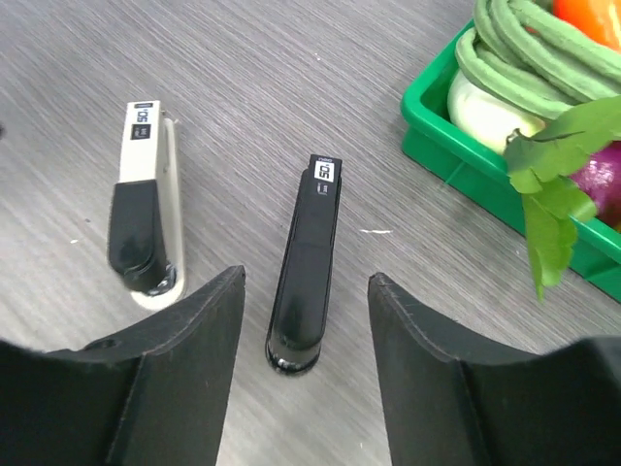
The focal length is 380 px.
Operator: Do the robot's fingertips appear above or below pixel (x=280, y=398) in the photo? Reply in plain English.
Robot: The robot's fingertips appear above pixel (x=280, y=398) in the photo.
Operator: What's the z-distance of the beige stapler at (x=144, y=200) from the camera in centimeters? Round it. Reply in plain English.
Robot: Looking through the camera, the beige stapler at (x=144, y=200) is about 23 centimeters away.
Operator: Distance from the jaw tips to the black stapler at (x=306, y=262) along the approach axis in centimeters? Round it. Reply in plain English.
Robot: The gripper's remaining advance to be level with the black stapler at (x=306, y=262) is 4 centimeters.
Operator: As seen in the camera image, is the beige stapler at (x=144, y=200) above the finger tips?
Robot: Yes.
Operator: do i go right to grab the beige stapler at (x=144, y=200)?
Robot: No.
